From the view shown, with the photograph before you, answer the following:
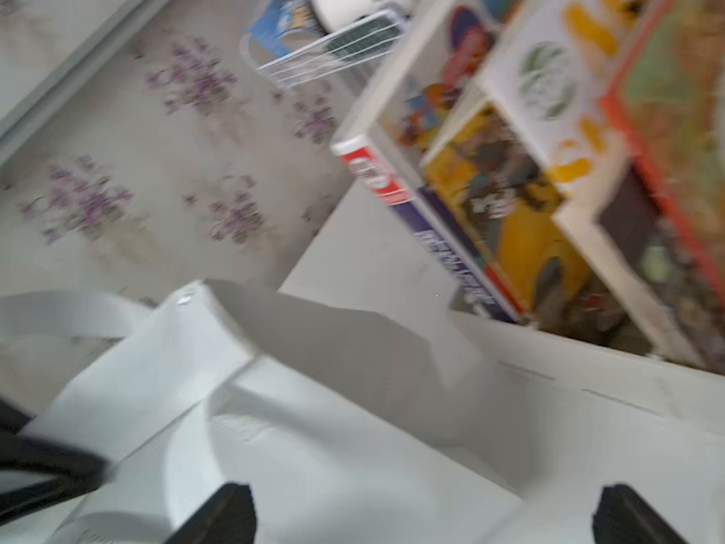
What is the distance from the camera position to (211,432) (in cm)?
20.5

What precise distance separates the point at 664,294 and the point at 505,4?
0.214 m

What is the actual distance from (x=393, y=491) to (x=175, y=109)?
0.638 meters

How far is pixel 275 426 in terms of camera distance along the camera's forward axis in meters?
0.208

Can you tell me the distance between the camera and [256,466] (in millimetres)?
215

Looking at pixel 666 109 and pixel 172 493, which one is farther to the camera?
pixel 172 493

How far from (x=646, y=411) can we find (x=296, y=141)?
0.668 meters

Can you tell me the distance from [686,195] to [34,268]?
0.737 meters

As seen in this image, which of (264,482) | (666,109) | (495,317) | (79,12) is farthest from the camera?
(79,12)

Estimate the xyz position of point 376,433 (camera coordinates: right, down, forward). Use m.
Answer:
(0.009, 0.073, 0.218)

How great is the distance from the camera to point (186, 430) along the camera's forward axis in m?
0.211

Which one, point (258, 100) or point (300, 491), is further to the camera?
point (258, 100)

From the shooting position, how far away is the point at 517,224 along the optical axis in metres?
0.250

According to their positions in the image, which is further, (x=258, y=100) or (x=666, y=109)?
(x=258, y=100)

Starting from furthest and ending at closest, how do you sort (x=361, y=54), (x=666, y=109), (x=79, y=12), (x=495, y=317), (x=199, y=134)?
1. (x=199, y=134)
2. (x=79, y=12)
3. (x=361, y=54)
4. (x=495, y=317)
5. (x=666, y=109)

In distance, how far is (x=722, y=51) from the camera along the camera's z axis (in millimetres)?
191

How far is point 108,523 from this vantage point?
0.232m

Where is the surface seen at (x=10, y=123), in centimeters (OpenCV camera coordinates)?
(-41.3, -16.7, 57.7)

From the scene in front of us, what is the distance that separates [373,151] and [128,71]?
57.0cm

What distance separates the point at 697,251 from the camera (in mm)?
198

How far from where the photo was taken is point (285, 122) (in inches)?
30.71

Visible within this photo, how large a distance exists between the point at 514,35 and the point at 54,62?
2.135ft

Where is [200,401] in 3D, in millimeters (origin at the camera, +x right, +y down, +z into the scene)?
(-69, 53, 206)
